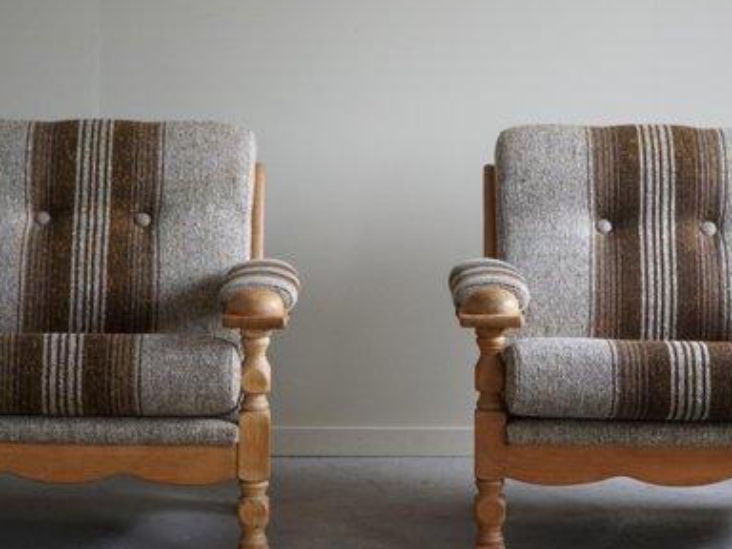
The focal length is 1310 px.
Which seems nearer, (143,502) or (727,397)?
(727,397)

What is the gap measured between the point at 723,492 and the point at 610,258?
0.72 meters

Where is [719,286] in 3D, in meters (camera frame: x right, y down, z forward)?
(0.78, 0.03, 2.89)

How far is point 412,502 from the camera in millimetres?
3112

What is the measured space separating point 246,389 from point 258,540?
0.97 feet

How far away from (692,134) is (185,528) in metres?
1.45

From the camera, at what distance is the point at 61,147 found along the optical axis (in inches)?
118

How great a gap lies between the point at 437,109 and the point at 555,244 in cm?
75

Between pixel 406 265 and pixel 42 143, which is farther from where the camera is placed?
pixel 406 265

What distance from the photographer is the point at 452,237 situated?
353 cm

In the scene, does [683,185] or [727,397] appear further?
[683,185]

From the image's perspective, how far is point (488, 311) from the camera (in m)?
2.53

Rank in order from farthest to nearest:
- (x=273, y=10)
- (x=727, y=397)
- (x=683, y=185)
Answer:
(x=273, y=10), (x=683, y=185), (x=727, y=397)

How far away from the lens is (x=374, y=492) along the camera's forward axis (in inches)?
126

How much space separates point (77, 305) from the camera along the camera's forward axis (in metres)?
2.88

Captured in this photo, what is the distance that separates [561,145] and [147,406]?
1124 millimetres

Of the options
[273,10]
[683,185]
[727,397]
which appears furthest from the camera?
[273,10]

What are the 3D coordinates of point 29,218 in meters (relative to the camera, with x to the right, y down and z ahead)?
(-0.76, -0.13, 2.96)

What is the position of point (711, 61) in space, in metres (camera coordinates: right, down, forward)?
(0.93, -0.57, 3.51)

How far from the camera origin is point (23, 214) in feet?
9.70

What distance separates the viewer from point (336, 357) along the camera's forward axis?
11.7 feet

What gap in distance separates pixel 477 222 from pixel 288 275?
3.15 feet

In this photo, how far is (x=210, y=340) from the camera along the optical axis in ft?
8.40
